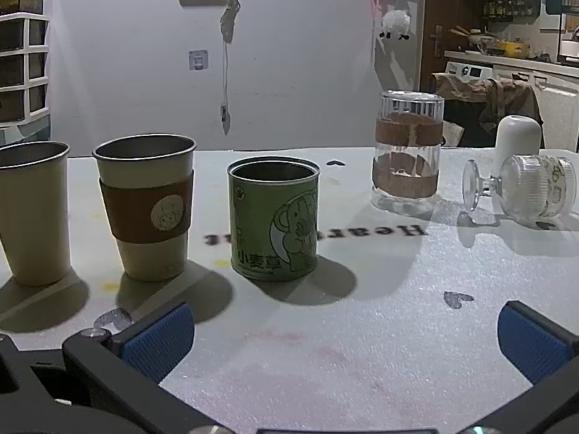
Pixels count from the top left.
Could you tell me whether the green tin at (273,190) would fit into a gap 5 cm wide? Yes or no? no
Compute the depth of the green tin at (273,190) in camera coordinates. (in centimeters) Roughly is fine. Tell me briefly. The range from the camera to the green tin at (273,190) is 33 cm.
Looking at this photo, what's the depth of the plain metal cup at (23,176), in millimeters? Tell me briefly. The distance between the lens and the plain metal cup at (23,176) is 273 mm.
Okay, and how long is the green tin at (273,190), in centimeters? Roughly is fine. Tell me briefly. The maximum extent of the green tin at (273,190) is roughly 10 cm.
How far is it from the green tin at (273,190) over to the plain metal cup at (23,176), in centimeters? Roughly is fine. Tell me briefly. From the green tin at (273,190) to the plain metal cup at (23,176) it is 19 cm.
